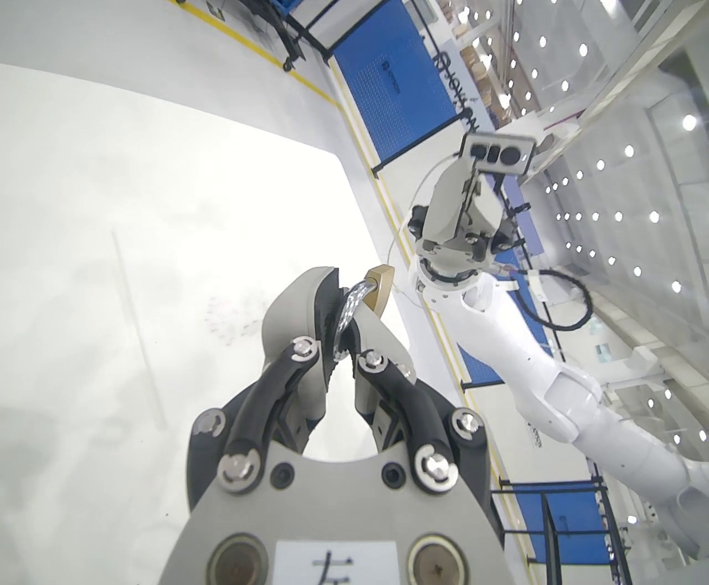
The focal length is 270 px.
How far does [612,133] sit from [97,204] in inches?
221.54

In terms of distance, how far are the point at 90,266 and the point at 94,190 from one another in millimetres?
78

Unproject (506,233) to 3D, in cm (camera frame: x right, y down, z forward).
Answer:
(12.8, -4.9, 20.6)

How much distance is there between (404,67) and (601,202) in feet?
13.45

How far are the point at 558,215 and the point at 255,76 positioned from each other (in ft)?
18.31

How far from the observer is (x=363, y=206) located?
2735 millimetres

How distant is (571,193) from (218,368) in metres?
6.35

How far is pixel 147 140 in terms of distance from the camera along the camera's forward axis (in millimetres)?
292

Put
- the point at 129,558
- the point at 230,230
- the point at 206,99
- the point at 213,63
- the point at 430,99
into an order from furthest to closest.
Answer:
1. the point at 430,99
2. the point at 213,63
3. the point at 206,99
4. the point at 230,230
5. the point at 129,558

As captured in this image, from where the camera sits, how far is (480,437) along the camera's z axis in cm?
7.2

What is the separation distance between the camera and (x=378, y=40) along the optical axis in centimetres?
279.8

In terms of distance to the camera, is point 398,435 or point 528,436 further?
point 528,436

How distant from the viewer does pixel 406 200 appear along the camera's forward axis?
3.24 m

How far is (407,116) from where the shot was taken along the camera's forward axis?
2.93 m

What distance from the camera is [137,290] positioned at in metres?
0.25

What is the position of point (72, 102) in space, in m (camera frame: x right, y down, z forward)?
(-0.272, -0.191, 0.234)

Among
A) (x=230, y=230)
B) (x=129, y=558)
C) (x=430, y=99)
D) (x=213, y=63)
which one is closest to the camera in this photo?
(x=129, y=558)

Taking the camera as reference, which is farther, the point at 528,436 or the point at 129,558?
the point at 528,436

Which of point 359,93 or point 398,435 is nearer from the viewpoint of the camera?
point 398,435

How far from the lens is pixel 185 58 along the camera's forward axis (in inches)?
50.51

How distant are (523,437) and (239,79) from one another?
5259mm

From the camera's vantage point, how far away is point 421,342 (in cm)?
316.5

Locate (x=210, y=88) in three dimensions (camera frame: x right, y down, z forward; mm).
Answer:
(-736, -1125, 1381)
